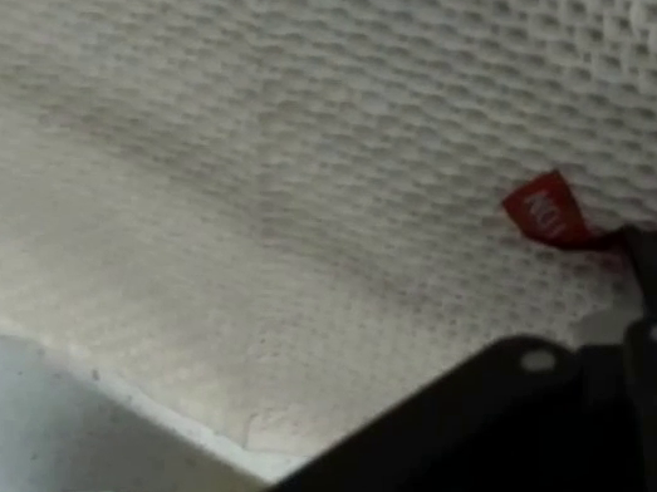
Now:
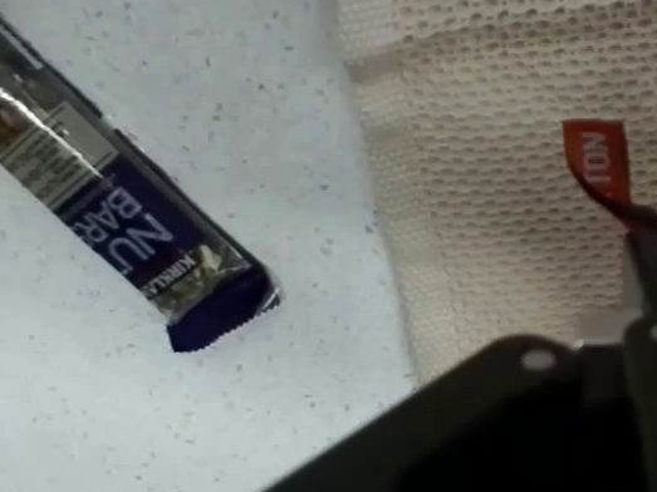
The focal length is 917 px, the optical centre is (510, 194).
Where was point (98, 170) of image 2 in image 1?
out of view
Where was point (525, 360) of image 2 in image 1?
on the gripper
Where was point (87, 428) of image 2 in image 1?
out of view
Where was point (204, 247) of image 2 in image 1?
out of view
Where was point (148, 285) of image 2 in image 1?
out of view
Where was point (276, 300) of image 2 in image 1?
out of view
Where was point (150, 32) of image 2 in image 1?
out of view
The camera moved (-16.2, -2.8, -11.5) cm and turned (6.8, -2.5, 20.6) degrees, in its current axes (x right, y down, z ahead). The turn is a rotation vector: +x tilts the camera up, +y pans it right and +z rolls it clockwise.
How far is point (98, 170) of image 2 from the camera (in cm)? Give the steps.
Match in image 1: out of view, so can't triangulate
Estimated depth ≈ 30.2 cm
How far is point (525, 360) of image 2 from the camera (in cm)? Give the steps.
Match in image 1: it moves with the camera, so can't triangulate
Estimated depth ≈ 11.9 cm
